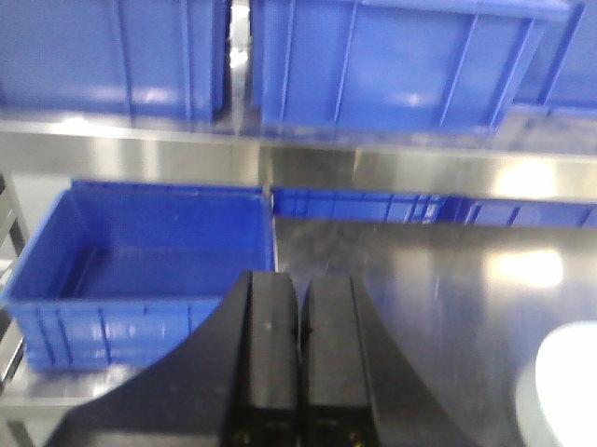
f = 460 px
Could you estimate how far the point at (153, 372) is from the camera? 7.6 cm
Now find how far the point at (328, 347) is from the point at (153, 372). 3.4 cm
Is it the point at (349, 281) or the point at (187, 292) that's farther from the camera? the point at (187, 292)
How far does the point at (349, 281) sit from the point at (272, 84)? 43.6 cm
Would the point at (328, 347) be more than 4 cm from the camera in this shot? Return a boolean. true
